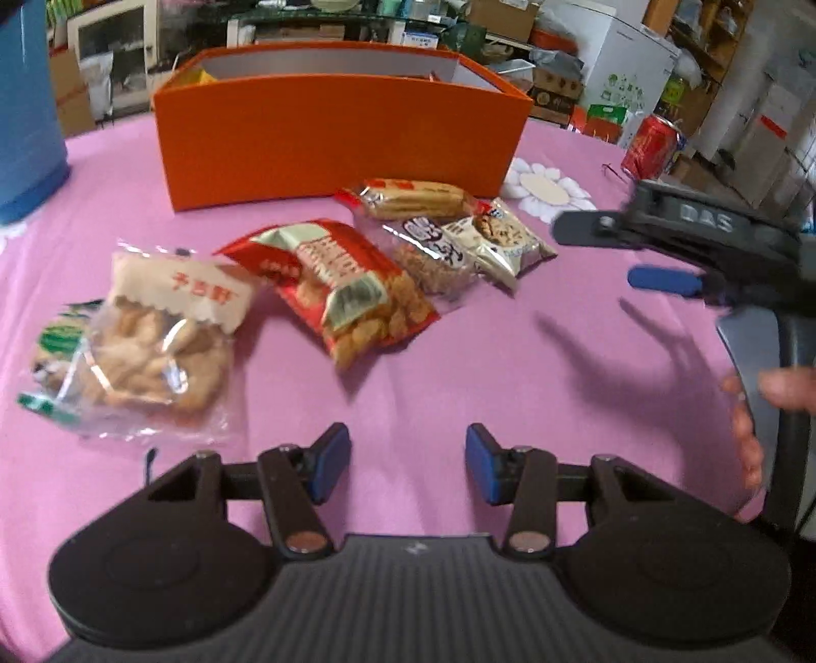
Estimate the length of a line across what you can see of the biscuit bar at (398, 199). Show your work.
True size ≈ 10.0 cm
Edge pixels: (339, 199), (472, 199)
Size in the image = 472 − 339 = 133 px
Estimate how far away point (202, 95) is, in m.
0.180
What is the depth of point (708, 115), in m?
2.281
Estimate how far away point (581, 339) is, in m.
0.240
